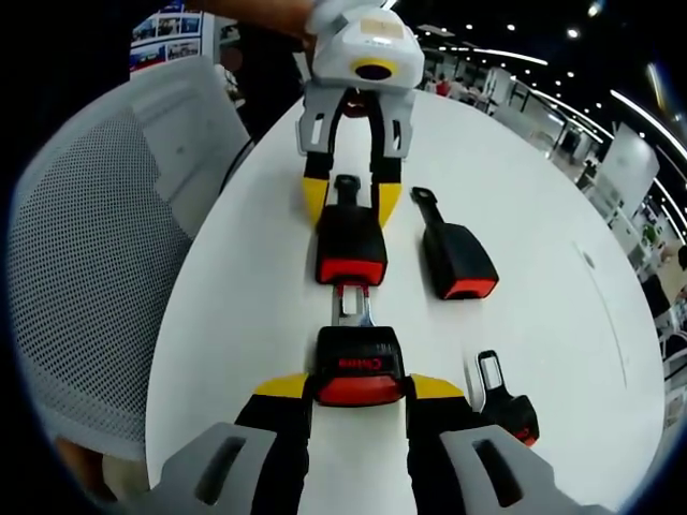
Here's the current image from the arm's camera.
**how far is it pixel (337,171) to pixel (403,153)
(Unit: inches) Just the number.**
4.8

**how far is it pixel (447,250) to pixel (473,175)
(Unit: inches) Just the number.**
10.5

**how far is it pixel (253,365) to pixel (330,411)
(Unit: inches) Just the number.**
2.3

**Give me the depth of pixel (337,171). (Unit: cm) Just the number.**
28.0

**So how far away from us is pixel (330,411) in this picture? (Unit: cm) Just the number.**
12.0

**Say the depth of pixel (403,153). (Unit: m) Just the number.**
0.180

